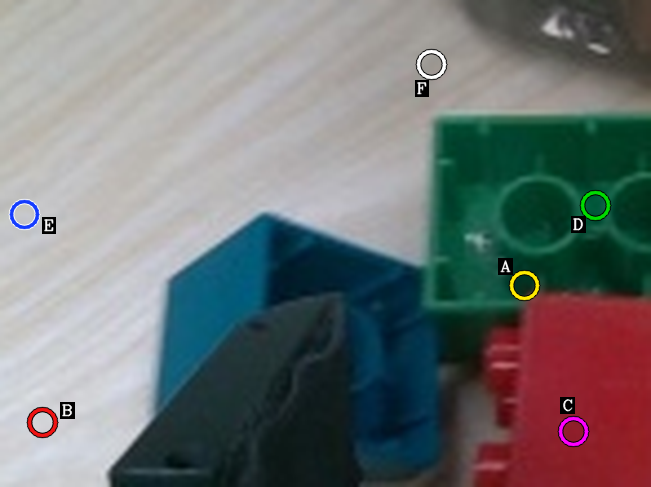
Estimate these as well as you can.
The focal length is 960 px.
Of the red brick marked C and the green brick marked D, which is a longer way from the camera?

green brick

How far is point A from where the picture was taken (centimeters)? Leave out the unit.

13.9

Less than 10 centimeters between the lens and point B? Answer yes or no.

no

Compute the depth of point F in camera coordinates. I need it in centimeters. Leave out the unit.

18.4

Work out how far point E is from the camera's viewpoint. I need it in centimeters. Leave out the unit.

19.0

